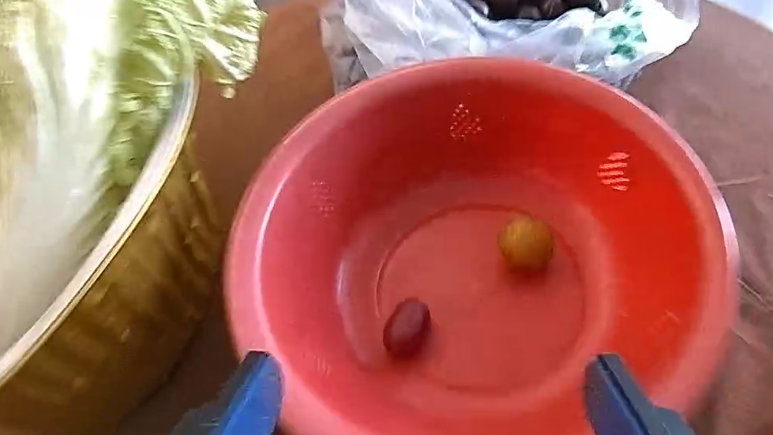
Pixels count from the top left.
Relative to the camera, the yellow fruit @ x=526, y=242 sits at a depth of 216 mm.
Relative to the camera, the gold foil pan sits at a depth of 157 mm.
Relative to the camera, the napa cabbage sits at a depth of 140 mm.
Relative to the camera, the small dark red fruit @ x=407, y=328 sits at a depth of 201 mm.
Relative to the camera, the red bowl sits at a depth of 216 mm.
The yellow fruit @ x=526, y=242 measures 26 mm across.
